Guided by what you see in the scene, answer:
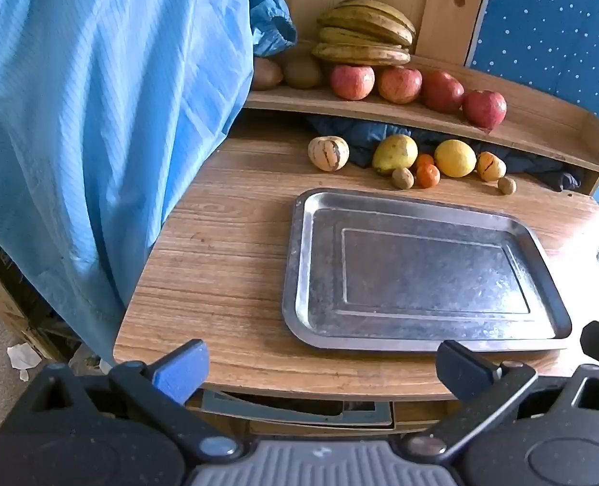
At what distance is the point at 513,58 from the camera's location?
45.9 cm

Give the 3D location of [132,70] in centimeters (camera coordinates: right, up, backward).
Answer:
(-18.0, 18.4, -31.6)

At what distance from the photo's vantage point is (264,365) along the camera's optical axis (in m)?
0.26

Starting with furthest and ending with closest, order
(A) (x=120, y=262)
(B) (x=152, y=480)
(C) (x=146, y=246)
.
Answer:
1. (A) (x=120, y=262)
2. (C) (x=146, y=246)
3. (B) (x=152, y=480)

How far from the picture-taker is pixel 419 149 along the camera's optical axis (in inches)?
19.32

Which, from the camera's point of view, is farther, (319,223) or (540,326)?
(319,223)

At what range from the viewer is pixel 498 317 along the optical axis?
29.1cm

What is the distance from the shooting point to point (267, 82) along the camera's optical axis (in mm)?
495

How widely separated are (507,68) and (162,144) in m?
0.55

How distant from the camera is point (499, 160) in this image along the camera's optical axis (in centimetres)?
45.0

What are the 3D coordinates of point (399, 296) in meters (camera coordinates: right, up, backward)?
(0.090, -0.048, -0.309)

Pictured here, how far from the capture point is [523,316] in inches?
11.51

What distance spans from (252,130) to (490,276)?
0.41m

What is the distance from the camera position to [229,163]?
465 millimetres

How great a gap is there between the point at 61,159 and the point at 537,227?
585 millimetres

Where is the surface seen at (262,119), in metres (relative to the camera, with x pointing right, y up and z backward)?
(-0.063, 0.207, -0.566)

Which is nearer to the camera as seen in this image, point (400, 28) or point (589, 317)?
point (589, 317)

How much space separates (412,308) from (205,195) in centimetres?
26.3

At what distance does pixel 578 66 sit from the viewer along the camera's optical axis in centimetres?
42.4

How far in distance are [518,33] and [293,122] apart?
41.8 centimetres

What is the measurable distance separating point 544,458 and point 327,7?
1.981 ft

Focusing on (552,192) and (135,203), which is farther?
(552,192)

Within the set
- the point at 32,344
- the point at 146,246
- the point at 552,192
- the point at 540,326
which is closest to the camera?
the point at 540,326
